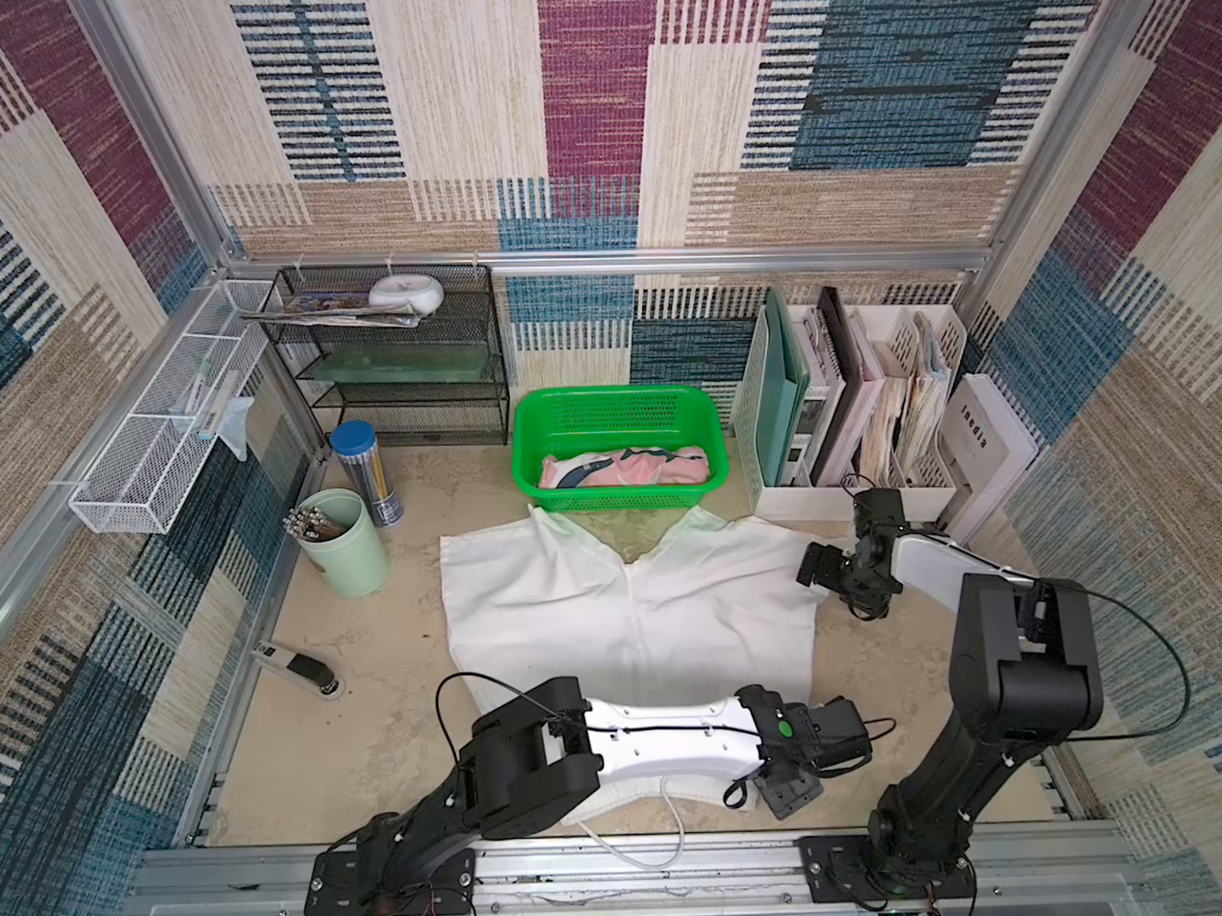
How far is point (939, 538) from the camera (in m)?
0.700
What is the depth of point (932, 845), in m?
0.645
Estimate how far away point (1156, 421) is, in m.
0.709
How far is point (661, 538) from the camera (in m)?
1.064
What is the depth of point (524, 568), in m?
1.028
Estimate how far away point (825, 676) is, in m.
0.916
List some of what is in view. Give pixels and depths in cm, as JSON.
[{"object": "pink shark print shorts", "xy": [638, 465], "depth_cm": 106.8}, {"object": "green folder", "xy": [782, 395], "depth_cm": 88.4}, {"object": "green plastic basket", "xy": [633, 446], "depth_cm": 110.2}, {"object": "grey Inedia magazine", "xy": [985, 447], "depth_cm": 95.6}]
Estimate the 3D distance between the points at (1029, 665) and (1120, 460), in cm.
42.9
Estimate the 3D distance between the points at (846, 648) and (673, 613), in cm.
26.8
